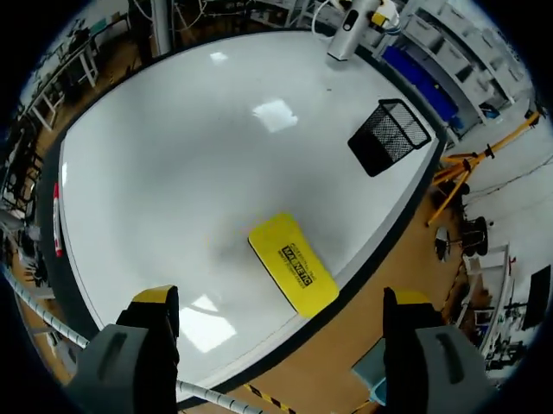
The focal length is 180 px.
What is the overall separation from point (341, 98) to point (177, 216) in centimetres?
35.2

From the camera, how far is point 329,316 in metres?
0.192

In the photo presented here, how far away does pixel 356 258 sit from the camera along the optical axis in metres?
0.217

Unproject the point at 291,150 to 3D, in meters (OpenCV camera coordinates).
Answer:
(0.014, -0.083, 0.239)

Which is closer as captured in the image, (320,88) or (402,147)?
(402,147)

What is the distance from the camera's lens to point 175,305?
7.7cm

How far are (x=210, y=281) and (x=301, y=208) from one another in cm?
13.5

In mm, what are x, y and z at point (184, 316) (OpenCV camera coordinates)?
(-108, 117, 158)

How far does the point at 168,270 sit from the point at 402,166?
0.406 metres

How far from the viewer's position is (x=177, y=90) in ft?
0.771

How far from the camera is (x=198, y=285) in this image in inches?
6.78

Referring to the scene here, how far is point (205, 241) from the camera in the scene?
0.187 m

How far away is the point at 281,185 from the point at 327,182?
6.3 cm

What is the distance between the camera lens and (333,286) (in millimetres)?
177

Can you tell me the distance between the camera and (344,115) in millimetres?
285

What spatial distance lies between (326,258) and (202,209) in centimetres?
15.6

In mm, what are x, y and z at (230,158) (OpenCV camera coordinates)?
(-64, -67, 218)

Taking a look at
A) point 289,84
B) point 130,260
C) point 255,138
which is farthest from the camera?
point 289,84

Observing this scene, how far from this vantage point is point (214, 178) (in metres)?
0.208

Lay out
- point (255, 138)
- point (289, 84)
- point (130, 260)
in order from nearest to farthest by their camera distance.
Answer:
point (130, 260) < point (255, 138) < point (289, 84)

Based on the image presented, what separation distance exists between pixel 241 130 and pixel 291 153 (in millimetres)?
78

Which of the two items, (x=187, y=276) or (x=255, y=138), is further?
(x=255, y=138)

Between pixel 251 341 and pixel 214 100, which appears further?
pixel 214 100
